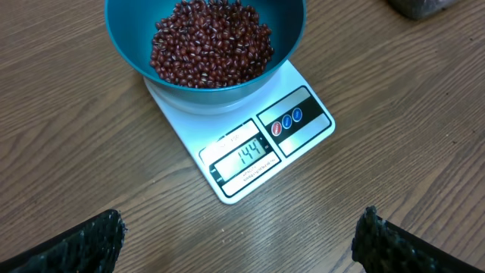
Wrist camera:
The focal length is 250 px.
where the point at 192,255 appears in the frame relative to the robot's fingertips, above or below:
Below.
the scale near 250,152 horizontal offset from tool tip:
Right 0.3 inches.
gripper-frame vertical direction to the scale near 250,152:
Down.
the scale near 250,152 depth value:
10.0 inches.
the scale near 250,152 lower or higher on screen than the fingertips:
Higher.
